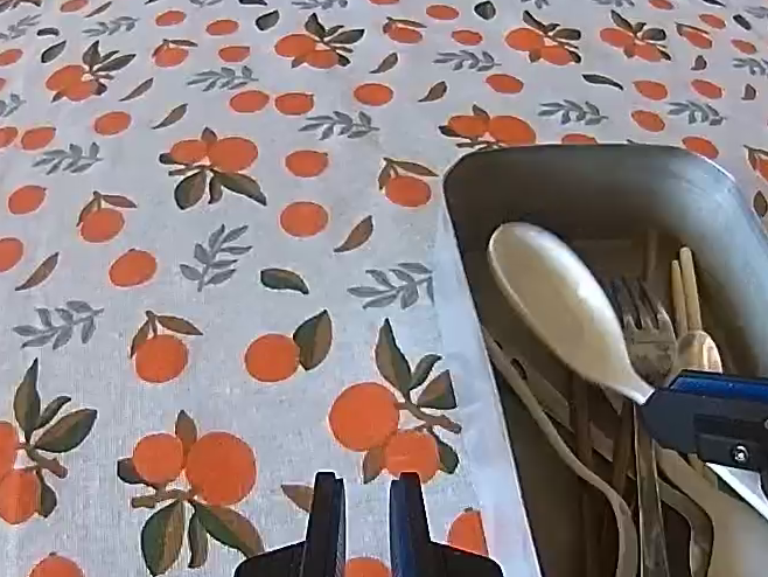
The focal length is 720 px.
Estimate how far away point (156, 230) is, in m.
0.308
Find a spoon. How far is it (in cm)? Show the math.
Position in the image: (542, 273)
Edge pixels: (540, 339), (603, 288)
Apparent size = sqrt((603 - 540)^2 + (339 - 288)^2) = 81 px
Real size: about 2.7 cm
Distance = focal length * real size / apparent size = 720 * 2.7 / 81 = 24.0 cm
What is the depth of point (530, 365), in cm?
26.2
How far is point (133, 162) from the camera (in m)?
0.337
